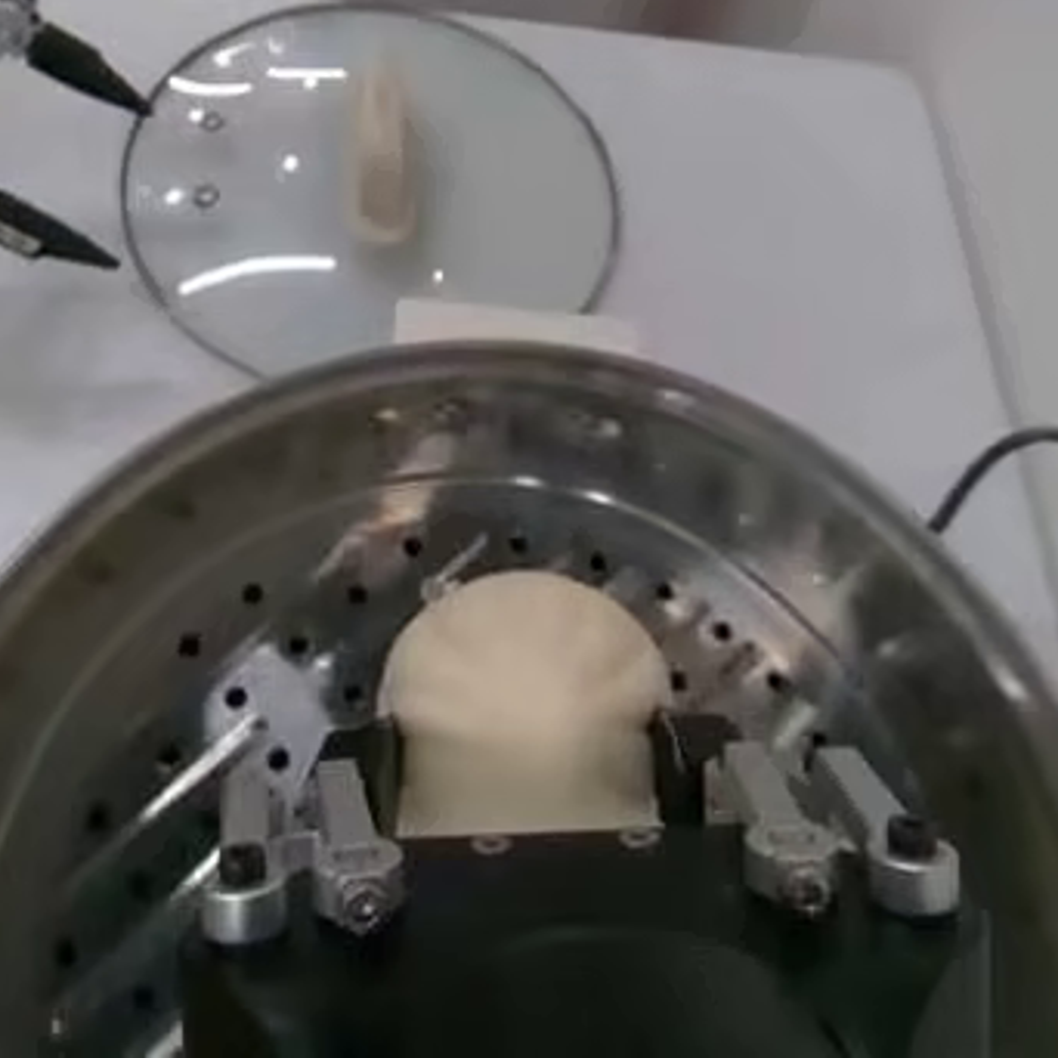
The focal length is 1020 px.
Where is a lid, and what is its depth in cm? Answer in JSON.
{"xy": [366, 165], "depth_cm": 55.1}
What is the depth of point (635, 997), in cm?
12.7
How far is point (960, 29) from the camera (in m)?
0.659
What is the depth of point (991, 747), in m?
0.280
